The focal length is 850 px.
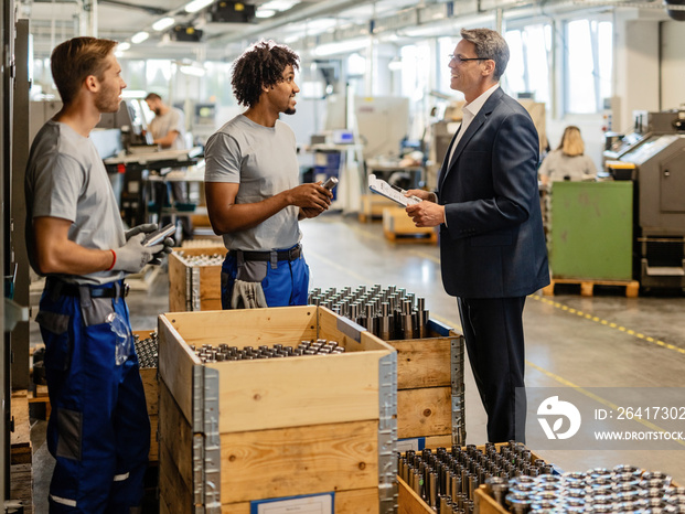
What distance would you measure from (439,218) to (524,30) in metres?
15.0

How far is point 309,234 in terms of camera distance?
13.2m

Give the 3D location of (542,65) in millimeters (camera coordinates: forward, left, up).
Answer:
(16930, -3993, 3828)

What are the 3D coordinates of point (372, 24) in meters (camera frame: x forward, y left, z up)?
(15.96, -0.56, 4.38)

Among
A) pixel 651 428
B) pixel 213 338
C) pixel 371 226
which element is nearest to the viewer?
pixel 213 338

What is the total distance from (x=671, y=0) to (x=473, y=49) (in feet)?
26.2

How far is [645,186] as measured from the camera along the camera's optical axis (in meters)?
7.78

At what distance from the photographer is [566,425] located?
4.54 meters

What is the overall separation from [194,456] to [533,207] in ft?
5.42

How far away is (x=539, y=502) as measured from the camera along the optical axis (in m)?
2.16

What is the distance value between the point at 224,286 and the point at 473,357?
1.05 metres

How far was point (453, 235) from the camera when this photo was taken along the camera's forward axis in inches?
128

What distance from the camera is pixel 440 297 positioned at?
8.17 metres

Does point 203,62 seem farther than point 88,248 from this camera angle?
Yes

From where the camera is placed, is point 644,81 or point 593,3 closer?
point 593,3

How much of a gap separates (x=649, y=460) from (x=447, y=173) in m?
1.79

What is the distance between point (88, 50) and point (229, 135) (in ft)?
2.64

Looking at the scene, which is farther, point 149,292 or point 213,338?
point 149,292

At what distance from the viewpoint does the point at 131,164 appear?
8.12 meters

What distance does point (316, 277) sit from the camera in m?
9.09

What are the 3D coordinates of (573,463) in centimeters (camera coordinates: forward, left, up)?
(395, -108, -96)

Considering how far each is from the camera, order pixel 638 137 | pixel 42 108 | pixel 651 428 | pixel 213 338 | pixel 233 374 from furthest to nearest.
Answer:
pixel 638 137 → pixel 42 108 → pixel 651 428 → pixel 213 338 → pixel 233 374

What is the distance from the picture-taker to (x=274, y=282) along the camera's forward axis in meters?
3.30
